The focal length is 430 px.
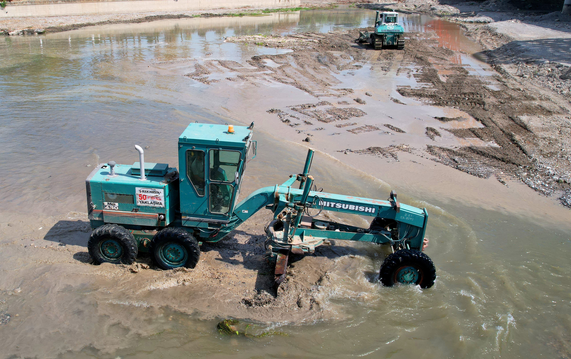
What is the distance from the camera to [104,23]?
42942 mm

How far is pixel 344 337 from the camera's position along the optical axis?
6.07 meters

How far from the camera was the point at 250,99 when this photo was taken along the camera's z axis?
1805cm

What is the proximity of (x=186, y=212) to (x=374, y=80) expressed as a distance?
16465 mm

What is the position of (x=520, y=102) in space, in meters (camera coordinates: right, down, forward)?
(9.50, -3.10, 17.61)

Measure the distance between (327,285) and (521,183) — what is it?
275 inches

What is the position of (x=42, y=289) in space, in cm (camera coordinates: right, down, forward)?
(-376, 170, 664)

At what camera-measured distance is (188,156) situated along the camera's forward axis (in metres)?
6.65

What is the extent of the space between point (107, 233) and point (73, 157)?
20.2 ft

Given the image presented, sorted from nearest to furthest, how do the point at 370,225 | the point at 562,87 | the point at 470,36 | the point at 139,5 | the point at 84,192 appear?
the point at 370,225 → the point at 84,192 → the point at 562,87 → the point at 470,36 → the point at 139,5

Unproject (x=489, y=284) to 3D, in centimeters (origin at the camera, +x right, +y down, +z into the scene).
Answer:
(347, 179, 737)

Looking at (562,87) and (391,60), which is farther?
(391,60)

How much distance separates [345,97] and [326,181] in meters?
8.21

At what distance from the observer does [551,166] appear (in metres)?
12.0

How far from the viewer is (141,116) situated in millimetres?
15674

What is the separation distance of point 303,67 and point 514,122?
1184cm

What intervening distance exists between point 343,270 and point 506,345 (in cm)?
268

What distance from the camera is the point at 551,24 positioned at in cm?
3907

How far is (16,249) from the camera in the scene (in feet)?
25.3

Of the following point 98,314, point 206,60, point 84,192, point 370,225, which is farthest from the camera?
point 206,60

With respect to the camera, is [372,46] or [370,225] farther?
[372,46]

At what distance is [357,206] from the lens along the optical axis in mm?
6977

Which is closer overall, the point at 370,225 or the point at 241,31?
the point at 370,225
